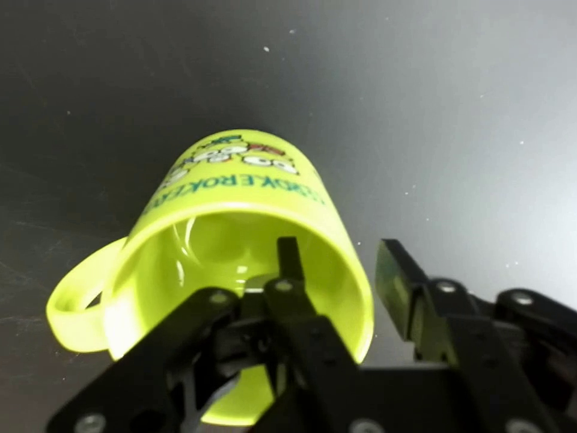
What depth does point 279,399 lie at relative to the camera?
0.290 ft

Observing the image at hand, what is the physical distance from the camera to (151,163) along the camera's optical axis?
21.0cm

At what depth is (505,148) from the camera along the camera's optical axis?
0.718ft

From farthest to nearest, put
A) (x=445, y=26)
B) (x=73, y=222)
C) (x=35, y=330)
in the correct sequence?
1. (x=35, y=330)
2. (x=73, y=222)
3. (x=445, y=26)

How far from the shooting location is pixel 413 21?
19.3 cm

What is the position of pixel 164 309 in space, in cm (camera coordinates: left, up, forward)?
(5.1, -3.8, 18.0)

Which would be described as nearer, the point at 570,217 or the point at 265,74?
the point at 265,74

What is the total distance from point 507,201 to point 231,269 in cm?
14.4

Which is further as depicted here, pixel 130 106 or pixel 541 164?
pixel 541 164

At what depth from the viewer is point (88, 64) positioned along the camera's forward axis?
190 mm

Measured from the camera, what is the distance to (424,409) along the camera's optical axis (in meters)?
0.086

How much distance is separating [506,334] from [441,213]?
11.8 cm

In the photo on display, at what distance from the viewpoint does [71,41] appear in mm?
185

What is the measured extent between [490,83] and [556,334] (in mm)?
133

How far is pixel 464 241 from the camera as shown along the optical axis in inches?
9.37

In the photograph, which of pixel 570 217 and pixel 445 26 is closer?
pixel 445 26

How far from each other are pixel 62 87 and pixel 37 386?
185 mm

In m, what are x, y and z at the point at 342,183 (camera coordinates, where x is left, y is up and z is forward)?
(-0.026, 0.016, 0.220)

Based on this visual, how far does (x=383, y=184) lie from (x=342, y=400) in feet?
0.520

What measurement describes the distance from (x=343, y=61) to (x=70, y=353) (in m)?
0.221

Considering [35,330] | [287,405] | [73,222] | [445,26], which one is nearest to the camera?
[287,405]

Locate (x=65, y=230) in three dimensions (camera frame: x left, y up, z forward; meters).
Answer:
(0.115, -0.007, 0.221)

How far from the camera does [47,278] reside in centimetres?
23.2
